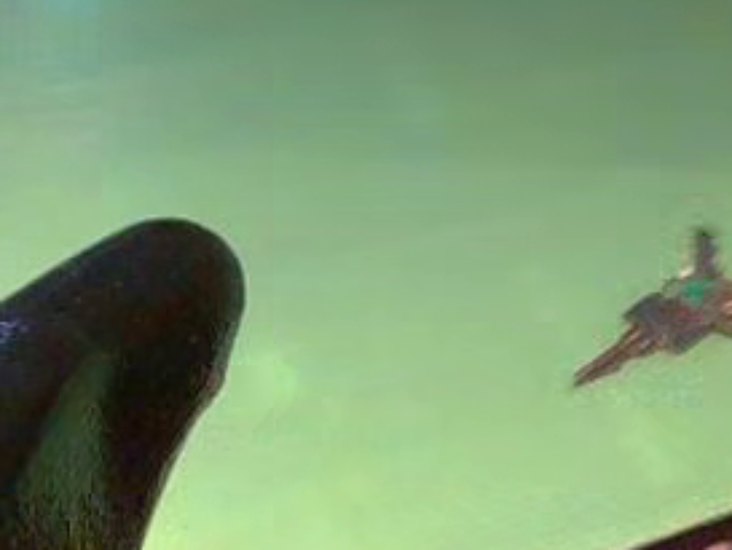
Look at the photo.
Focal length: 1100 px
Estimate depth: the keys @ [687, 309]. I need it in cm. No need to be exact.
36 centimetres
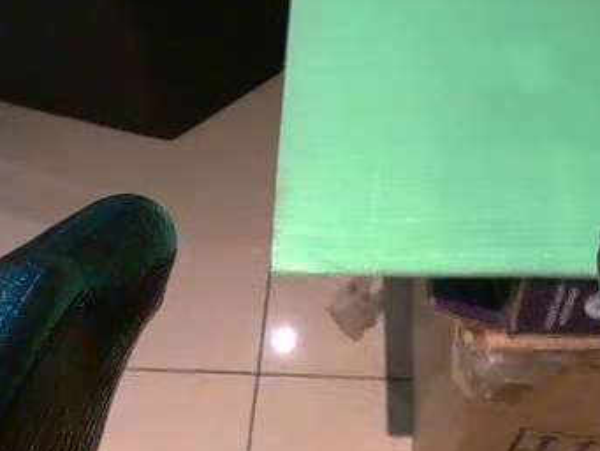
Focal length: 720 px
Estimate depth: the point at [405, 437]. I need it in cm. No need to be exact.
77 centimetres
